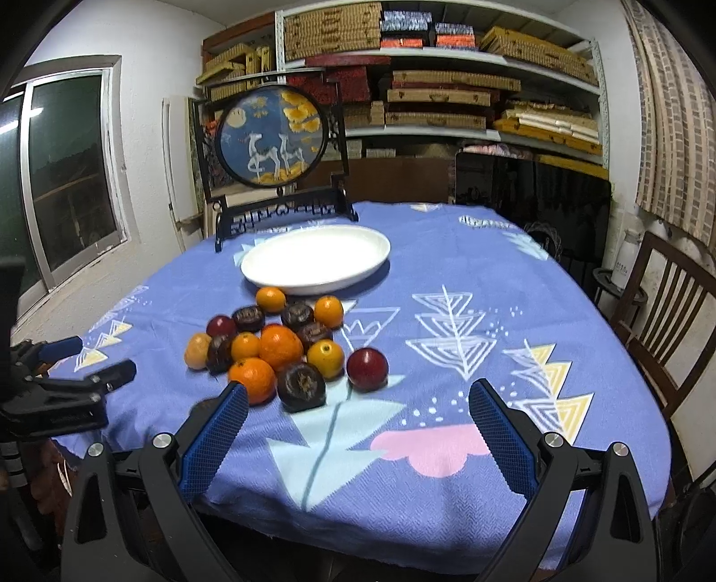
Estimate depth: the point at column 515, row 509. Use inches. Answer: 4.7in
Taking the point at column 582, row 349 as the reference, how far behind it is the point at column 376, row 286 in depth (inches)? Answer: 6.9in
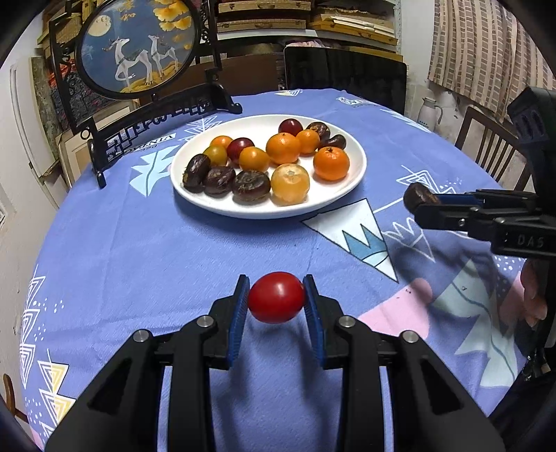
Estimate depth: the point at column 350, row 211. Use inches. Answer: 9.0in
Taking the point at column 411, row 315 as the reference, how far behind it is the point at column 230, row 195 in depth (inches)? Answer: 4.0in
